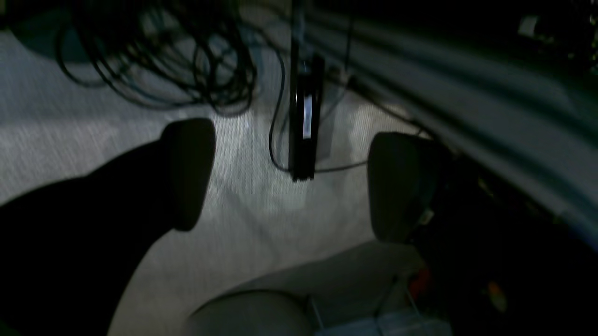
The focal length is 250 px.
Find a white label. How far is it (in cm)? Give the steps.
Pixel: (308, 99)
Opposite edges: (307, 138), (308, 96)
Apparent size = √((308 - 307)² + (138 - 96)²) = 42 px
Real size ≈ 10.8 cm
Depth = focal length · real size / apparent size = 250 · 10.8 / 42 = 64.3 cm
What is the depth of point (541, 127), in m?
0.140
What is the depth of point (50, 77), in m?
0.519
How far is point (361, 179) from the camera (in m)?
0.929
